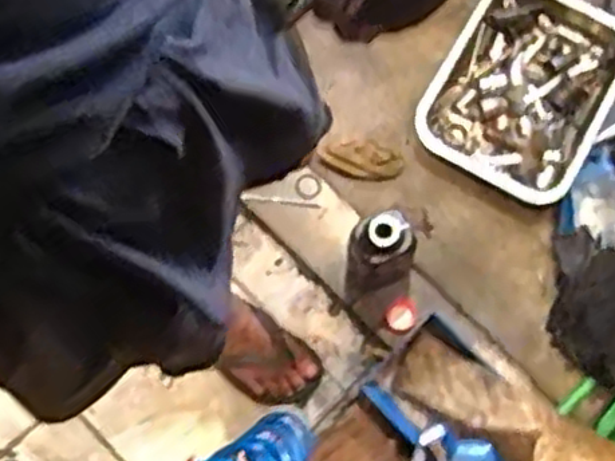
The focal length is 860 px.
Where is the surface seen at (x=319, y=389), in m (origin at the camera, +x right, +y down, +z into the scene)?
(0.024, 0.234, 1.302)

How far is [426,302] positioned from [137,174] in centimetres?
92.6

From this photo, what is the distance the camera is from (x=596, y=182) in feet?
4.14

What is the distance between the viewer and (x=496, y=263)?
130.5 cm

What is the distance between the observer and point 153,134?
0.41m

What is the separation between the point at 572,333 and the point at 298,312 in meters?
0.41

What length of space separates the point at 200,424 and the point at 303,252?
29.4cm

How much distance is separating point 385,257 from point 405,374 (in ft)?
0.70

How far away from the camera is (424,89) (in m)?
1.39

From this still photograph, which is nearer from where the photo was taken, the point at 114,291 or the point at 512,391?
the point at 114,291

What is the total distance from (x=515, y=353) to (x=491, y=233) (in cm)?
18.3

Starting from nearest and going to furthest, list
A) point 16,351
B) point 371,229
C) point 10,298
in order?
point 10,298 → point 16,351 → point 371,229

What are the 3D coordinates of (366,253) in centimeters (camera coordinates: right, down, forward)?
(8.4, 3.0, 116.4)

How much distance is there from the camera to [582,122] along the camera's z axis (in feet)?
4.29

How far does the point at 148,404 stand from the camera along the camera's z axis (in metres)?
1.28

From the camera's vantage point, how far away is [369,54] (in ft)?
4.75

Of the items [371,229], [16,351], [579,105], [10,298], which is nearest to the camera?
[10,298]

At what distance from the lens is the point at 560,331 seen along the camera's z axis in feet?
4.15

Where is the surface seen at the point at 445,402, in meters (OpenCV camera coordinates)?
(0.200, 0.241, 1.219)

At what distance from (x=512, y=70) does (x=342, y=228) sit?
37.7 cm

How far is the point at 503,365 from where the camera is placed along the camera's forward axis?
3.993 ft

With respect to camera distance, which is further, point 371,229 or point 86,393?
point 371,229
